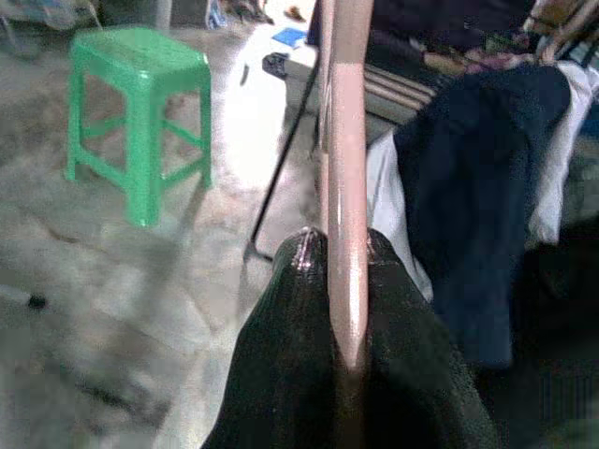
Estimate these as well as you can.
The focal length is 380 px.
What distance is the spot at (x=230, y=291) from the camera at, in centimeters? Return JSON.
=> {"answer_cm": 96.3}
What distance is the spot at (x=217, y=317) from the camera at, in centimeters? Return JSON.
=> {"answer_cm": 89.9}
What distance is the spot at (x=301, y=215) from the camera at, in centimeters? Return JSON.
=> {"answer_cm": 125.6}
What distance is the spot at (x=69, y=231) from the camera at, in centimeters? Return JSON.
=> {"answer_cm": 96.4}
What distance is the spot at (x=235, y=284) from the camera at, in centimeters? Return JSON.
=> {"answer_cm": 98.0}
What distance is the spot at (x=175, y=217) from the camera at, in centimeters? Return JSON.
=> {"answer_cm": 109.8}
